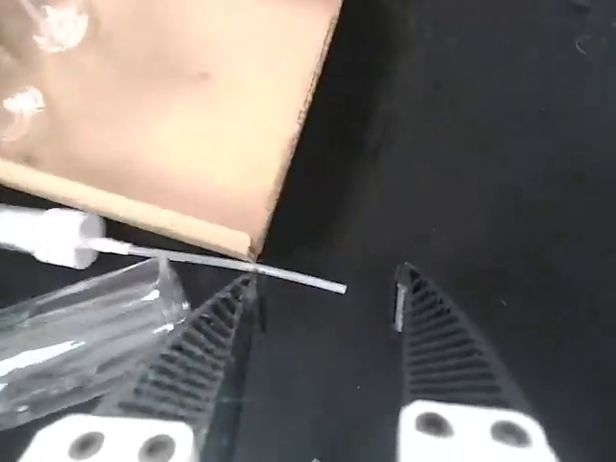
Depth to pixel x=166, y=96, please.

20.1 cm

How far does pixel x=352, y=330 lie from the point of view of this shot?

19.3 cm

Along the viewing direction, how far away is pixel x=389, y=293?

19.6 cm

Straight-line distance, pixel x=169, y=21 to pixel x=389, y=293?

16.2 cm

